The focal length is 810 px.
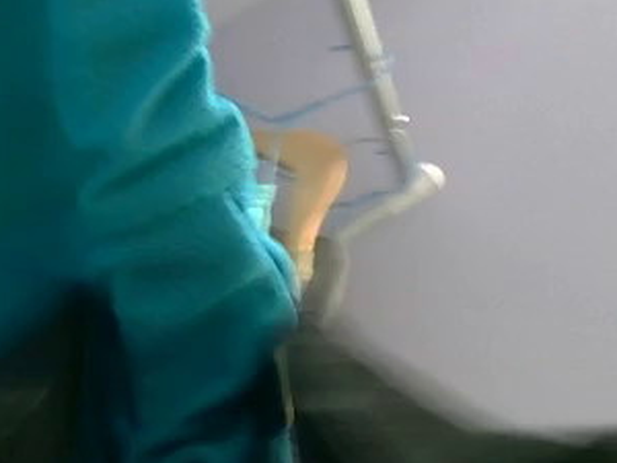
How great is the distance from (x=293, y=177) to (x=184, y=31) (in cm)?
58.8

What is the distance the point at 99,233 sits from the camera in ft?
0.375

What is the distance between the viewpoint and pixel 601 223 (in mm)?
823

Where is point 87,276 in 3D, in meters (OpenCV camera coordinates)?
(-0.034, 0.007, 0.122)

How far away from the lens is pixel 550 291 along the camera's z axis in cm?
81.1

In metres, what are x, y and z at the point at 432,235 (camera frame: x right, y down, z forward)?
(0.126, 0.004, 0.851)

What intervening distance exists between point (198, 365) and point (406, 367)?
0.720m

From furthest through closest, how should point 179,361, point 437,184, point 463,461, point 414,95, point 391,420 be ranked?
1. point 414,95
2. point 437,184
3. point 179,361
4. point 391,420
5. point 463,461

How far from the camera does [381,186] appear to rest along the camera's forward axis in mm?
815

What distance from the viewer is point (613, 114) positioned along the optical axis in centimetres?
85.4

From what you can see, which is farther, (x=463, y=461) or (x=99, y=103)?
(x=99, y=103)

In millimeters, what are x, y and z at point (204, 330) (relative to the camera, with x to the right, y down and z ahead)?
(-15, 14, 112)

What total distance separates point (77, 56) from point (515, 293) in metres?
0.746

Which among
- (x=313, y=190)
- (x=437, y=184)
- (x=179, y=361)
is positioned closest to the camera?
(x=179, y=361)

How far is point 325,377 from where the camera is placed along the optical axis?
97 mm

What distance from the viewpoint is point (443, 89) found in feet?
2.952

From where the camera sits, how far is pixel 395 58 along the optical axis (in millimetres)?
922

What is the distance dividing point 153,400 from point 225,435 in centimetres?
1.1

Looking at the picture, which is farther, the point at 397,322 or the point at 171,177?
the point at 397,322

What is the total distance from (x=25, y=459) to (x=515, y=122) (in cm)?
84.6

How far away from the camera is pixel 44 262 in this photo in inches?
5.13

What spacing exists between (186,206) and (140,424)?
31 millimetres
